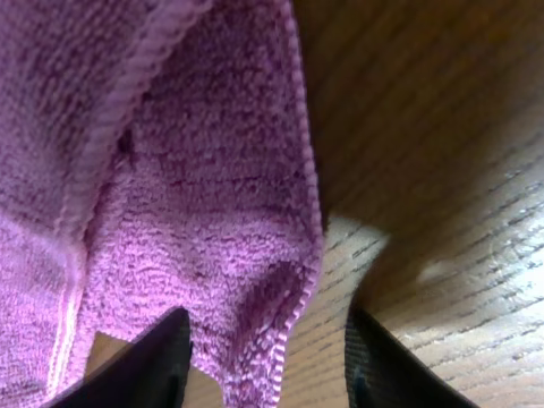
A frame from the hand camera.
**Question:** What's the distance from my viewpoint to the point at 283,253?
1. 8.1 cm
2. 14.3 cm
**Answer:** 1.

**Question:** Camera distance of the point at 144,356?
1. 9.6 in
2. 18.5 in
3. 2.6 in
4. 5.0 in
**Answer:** 3.

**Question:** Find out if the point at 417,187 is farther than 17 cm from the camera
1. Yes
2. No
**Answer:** 2.

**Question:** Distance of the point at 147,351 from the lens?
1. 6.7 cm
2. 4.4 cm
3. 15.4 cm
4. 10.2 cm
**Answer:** 1.

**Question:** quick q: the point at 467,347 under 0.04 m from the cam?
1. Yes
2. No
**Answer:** 2.

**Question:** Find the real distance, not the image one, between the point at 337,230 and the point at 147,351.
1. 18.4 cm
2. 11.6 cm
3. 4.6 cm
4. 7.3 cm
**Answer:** 3.

